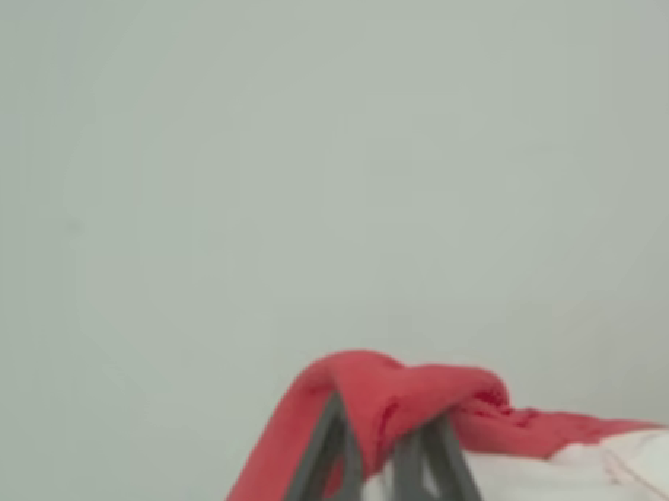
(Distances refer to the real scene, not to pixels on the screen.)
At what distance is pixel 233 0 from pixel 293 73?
44 millimetres

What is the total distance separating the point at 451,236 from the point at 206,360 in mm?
158

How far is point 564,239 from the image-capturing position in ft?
1.25

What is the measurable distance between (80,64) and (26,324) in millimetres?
149

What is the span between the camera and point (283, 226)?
39.5 cm

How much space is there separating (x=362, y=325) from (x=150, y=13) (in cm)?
19.3

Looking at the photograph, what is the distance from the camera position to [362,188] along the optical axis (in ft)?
1.27

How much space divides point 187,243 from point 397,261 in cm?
11.7

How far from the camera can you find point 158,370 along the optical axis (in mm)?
417

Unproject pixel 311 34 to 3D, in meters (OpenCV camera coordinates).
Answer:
(-0.011, -0.106, 0.377)

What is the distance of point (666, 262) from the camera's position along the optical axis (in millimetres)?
379

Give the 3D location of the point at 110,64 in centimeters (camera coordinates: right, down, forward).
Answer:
(-11.5, -9.4, 38.9)

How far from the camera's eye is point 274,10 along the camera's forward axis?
377 mm

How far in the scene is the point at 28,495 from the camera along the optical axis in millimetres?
440

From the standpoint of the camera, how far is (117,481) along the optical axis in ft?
1.42

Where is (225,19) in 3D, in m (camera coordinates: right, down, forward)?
(-0.054, -0.113, 0.380)

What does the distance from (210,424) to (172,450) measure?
31 mm

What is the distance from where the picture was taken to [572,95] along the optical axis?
36.9cm
